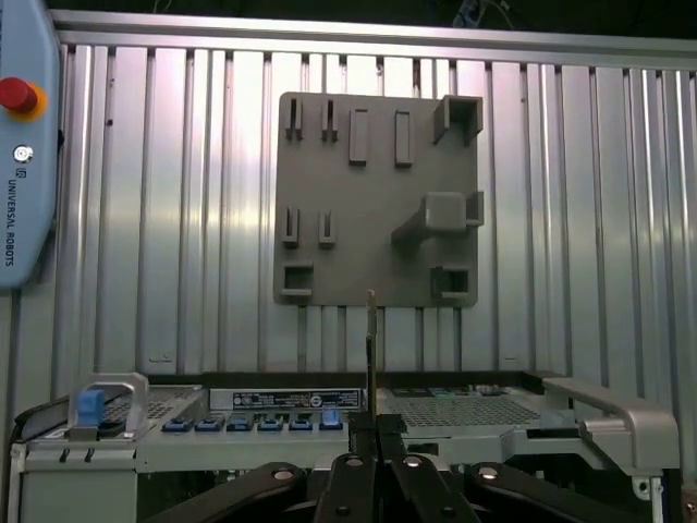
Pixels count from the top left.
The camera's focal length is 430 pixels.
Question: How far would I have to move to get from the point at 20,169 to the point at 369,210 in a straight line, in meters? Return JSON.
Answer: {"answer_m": 0.330}

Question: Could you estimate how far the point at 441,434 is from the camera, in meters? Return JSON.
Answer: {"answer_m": 0.272}

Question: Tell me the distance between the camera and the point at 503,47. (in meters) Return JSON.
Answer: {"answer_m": 0.474}

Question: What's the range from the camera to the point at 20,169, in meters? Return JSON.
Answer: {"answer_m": 0.393}

